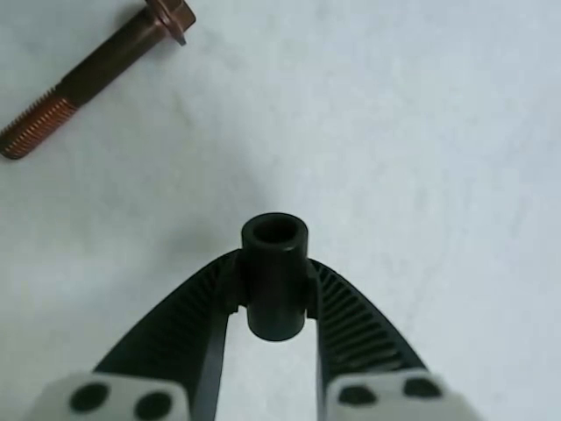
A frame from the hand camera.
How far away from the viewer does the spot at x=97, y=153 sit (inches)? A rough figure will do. 6in
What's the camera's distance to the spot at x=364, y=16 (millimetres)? 148mm
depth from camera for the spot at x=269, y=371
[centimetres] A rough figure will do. 17cm
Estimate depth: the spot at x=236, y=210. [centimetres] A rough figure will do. 15cm
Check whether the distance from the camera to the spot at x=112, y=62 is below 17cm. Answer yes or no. yes
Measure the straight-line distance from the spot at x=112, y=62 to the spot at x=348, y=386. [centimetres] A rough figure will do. 12cm
